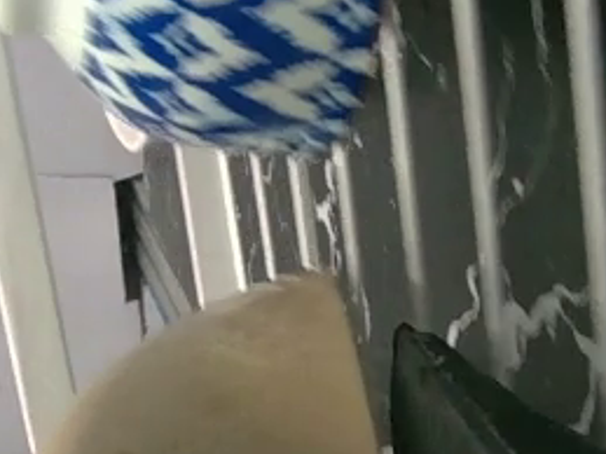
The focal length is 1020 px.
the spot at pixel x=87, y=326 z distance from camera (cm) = 69.8
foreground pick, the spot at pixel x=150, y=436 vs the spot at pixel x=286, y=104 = spot at pixel x=150, y=436
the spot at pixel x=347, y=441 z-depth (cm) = 13.5
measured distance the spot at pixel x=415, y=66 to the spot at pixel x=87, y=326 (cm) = 48.6
